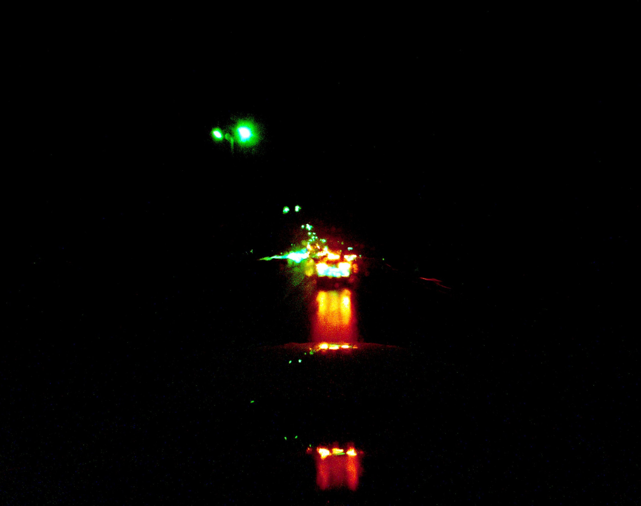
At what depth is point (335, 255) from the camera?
470 inches

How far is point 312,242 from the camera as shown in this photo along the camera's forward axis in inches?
3047

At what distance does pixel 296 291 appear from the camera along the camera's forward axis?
9.68 m

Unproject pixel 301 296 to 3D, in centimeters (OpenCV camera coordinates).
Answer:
(-81, 157, 847)

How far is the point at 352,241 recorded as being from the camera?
73.9 meters

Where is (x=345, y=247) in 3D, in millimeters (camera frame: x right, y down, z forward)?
(6278, -1287, 74084)

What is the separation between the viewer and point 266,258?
26.2m

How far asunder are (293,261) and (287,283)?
2841 centimetres

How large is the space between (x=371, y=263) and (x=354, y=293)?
22.4 meters

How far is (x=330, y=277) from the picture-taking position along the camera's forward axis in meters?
11.6

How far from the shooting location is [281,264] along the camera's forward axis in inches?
1206

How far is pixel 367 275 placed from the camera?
16.2m

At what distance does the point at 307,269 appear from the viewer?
253 ft

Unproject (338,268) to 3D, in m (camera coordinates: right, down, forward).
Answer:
(0.63, 0.79, 11.59)
